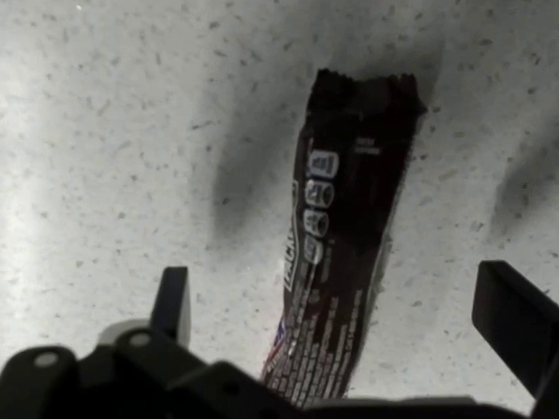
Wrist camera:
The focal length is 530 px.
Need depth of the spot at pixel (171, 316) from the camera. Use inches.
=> 4.9 in.
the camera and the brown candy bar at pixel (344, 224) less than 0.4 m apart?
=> Yes.
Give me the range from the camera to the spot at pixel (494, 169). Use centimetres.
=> 17.8 cm.
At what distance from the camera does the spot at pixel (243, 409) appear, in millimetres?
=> 83 mm.
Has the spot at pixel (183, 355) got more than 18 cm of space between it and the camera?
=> No.
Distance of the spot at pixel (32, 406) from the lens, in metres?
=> 0.087 m.
